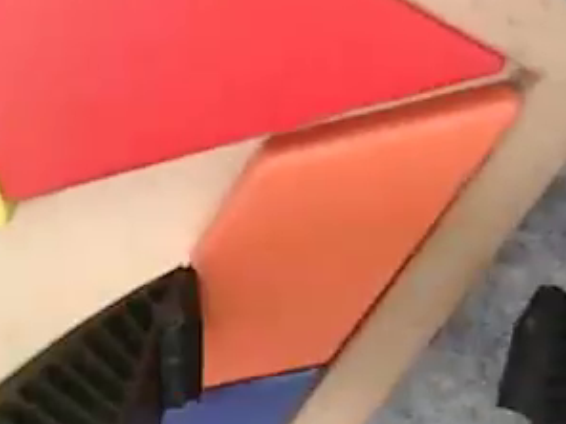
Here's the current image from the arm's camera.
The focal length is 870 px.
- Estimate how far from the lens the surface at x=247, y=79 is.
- ~11.3 cm.
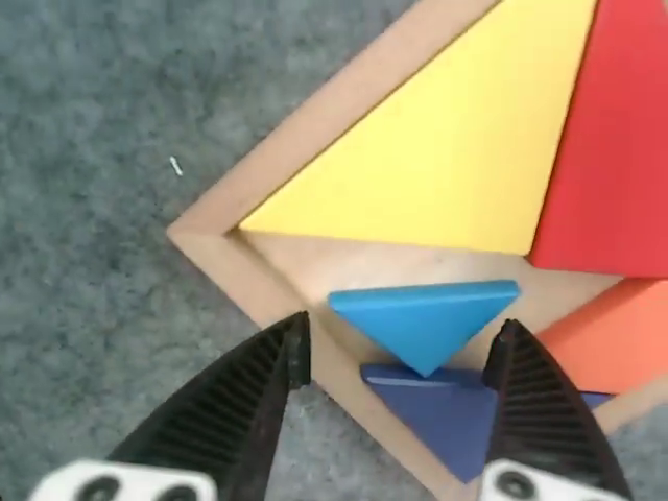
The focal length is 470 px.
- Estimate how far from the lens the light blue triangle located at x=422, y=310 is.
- ~12.3 cm.
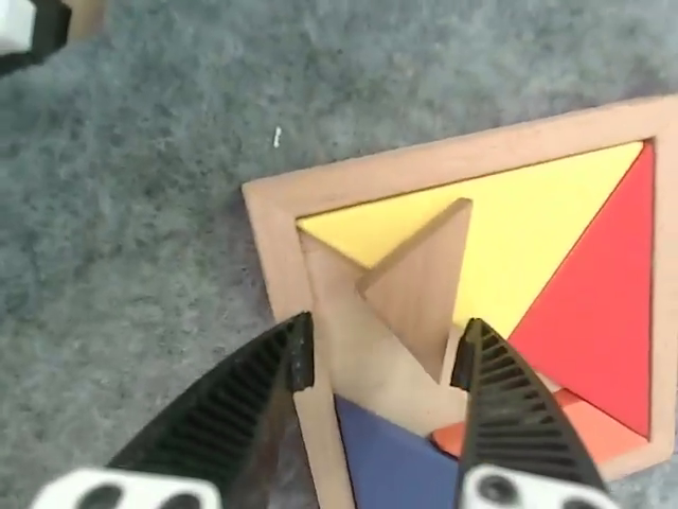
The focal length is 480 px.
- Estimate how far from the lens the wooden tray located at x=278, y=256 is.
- ~12.1 cm.
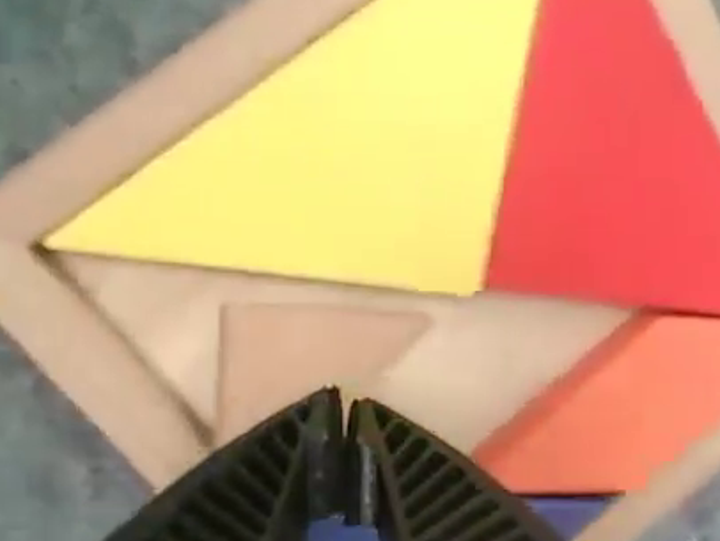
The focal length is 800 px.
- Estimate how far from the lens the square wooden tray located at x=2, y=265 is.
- ~12.4 cm.
